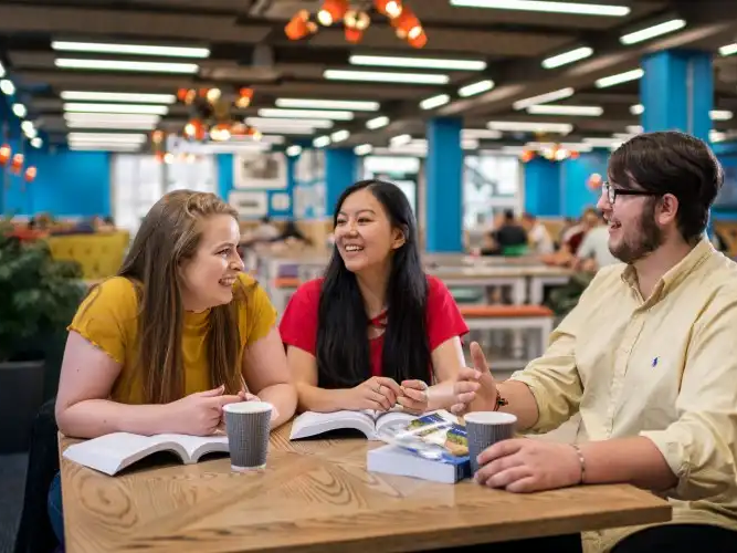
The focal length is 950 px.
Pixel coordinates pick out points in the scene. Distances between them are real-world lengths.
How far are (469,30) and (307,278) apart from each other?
319 cm

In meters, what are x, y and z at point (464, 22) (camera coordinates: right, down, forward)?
(0.99, -2.60, 9.68)

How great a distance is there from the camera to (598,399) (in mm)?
1981

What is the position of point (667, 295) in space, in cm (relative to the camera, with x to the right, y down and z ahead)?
(59, 4, 186)

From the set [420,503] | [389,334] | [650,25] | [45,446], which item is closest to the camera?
[420,503]

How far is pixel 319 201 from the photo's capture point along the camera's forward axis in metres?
27.1

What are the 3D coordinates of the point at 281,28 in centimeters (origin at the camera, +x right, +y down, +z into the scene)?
(-94, -269, 1027)

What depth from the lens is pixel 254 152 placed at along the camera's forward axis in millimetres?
27196

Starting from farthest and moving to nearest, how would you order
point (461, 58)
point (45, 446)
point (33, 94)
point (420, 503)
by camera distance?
point (33, 94), point (461, 58), point (45, 446), point (420, 503)

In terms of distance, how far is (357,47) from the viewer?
429 inches

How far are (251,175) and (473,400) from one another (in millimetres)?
26115

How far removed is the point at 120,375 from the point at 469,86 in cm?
1231

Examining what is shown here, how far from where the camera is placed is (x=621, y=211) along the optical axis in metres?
1.85

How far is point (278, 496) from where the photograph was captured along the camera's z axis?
1.46 m

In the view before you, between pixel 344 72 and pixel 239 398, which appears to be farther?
pixel 344 72

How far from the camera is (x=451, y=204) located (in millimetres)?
16829

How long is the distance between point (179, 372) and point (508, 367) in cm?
560

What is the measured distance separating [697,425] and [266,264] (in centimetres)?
1040

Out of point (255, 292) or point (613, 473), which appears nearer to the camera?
point (613, 473)

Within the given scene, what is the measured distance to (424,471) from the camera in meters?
1.54

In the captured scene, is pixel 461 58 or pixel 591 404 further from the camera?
pixel 461 58

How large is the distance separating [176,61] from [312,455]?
10.8 m

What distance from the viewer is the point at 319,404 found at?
91.3 inches
